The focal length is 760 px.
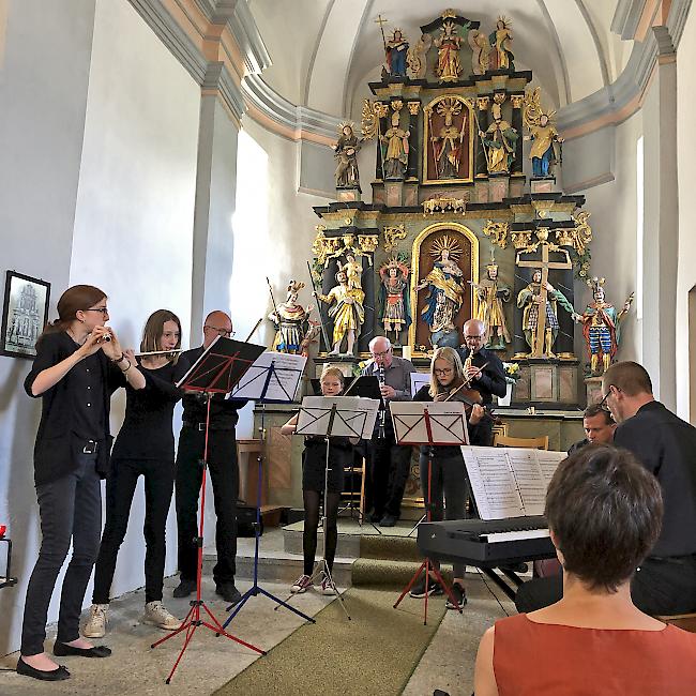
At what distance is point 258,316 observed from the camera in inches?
404

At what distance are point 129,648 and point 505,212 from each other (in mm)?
8385

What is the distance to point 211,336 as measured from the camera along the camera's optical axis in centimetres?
512

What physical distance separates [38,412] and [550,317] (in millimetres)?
7577

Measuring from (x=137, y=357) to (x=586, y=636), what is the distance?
3.73 meters

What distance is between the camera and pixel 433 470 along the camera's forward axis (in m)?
5.29

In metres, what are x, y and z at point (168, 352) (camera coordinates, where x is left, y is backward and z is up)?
(1.05, -4.46, -0.03)

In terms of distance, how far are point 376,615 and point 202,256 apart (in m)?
3.71

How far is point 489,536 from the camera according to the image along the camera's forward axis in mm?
2854

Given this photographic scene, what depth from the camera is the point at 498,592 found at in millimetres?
5441

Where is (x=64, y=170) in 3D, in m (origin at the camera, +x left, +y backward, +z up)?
(1.69, -4.55, 1.06)

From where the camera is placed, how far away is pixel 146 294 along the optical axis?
5.91 meters

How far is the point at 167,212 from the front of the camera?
6379mm

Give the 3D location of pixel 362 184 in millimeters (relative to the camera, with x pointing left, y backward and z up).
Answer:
(-225, -11883, 2545)

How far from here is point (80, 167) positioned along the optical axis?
501 cm

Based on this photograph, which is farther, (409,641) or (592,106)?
(592,106)

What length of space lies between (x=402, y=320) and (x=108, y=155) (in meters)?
6.05

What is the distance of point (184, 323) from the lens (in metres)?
6.75

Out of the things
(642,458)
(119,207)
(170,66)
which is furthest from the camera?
(170,66)

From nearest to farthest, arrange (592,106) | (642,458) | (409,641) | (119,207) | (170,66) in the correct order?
(642,458) → (409,641) → (119,207) → (170,66) → (592,106)

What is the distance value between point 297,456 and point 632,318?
4.89 metres

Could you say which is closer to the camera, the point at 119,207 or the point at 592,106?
the point at 119,207

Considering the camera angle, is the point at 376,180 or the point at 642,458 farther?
the point at 376,180
